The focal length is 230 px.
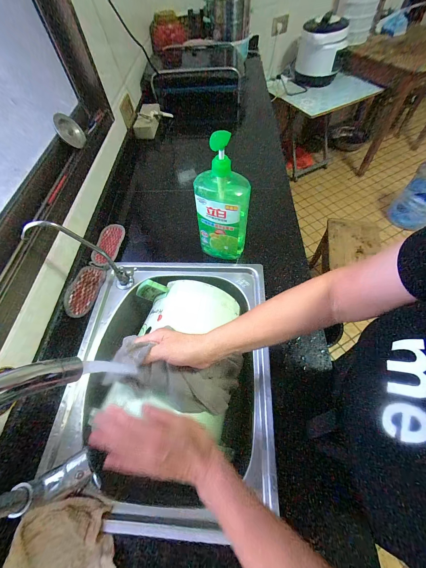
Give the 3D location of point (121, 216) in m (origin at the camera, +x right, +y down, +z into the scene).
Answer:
(-0.276, -0.205, 0.700)

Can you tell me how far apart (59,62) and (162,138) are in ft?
1.524

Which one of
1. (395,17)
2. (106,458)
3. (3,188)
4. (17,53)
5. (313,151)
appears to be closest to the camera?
(106,458)

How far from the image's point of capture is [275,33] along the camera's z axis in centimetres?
115.7

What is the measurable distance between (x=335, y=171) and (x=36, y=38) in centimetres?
189.5

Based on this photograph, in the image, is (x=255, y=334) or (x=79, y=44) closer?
(x=255, y=334)

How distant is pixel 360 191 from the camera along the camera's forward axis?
170.0 cm

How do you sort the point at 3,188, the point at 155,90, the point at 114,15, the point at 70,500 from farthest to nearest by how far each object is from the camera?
the point at 155,90
the point at 114,15
the point at 3,188
the point at 70,500

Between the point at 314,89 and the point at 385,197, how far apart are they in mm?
851

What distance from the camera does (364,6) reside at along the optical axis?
39.58 inches

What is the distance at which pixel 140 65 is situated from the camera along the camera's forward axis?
0.903 m

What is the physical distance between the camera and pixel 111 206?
692 mm

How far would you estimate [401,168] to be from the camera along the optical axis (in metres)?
1.715

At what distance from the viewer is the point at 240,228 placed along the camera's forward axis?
51.3cm

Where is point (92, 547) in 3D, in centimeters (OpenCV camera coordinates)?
(-17.5, 38.1, 33.5)

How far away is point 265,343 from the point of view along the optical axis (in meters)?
0.321

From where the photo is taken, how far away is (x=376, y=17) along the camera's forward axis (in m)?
1.151

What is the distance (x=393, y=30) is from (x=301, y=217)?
1.003 metres

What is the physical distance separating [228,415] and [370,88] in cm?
188.6

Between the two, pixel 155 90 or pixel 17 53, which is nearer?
pixel 17 53

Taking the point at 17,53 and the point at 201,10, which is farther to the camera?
the point at 201,10

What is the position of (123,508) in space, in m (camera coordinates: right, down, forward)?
(-0.141, 0.353, 0.365)

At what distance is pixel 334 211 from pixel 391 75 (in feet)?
2.534
